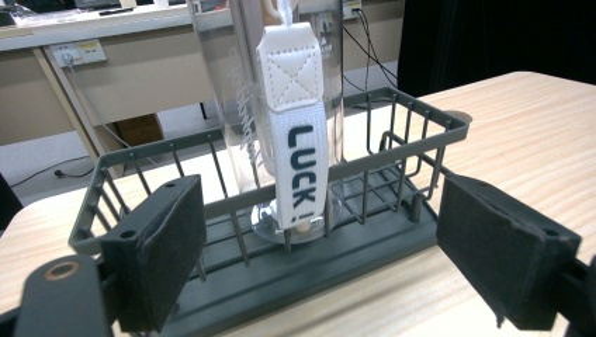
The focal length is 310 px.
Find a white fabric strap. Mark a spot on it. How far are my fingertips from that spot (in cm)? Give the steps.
Where the fingertips would meet: at (324, 189), depth ≈ 11.4 cm
White fabric strap: at (288, 51), depth ≈ 11.7 cm
Forward = object depth − fingertip depth = 11.7 − 11.4 = 0.3 cm
Right of the fingertips ≈ -1.3 cm
Down from the fingertips ≈ -5.3 cm
Straight-line distance = √(forward² + right² + down²) = √(0.3² + (-1.3)² + (-5.3)²) = 5.5 cm
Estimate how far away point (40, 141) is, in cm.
209.1
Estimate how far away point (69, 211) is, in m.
0.332
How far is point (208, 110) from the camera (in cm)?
228.5
